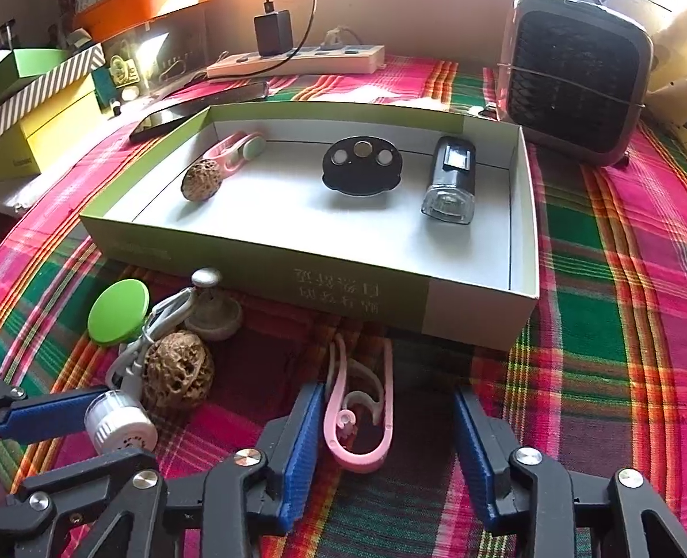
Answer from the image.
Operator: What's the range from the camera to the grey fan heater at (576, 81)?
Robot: 18.6 cm
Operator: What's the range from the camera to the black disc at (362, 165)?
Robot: 19.6 cm
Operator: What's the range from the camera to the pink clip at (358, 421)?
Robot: 11.9 cm
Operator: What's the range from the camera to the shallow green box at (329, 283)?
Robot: 13.1 cm
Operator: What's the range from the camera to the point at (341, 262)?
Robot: 12.0 cm
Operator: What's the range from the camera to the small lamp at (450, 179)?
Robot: 17.3 cm
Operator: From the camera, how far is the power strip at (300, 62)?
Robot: 40.0 cm
